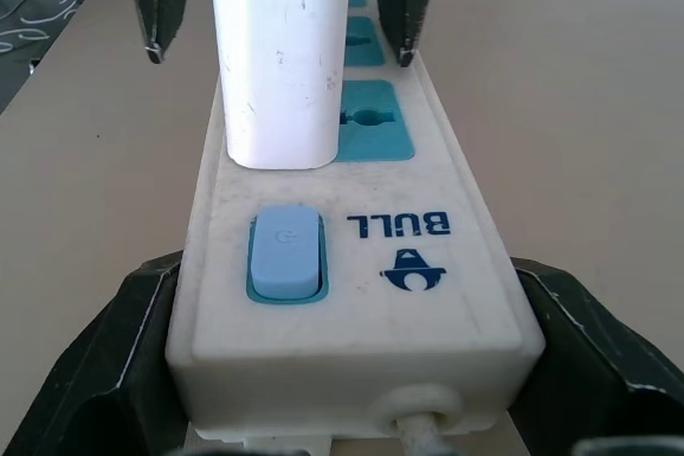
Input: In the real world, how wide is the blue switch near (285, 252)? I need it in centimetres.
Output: 1.2
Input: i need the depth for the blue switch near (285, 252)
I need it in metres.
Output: 0.073
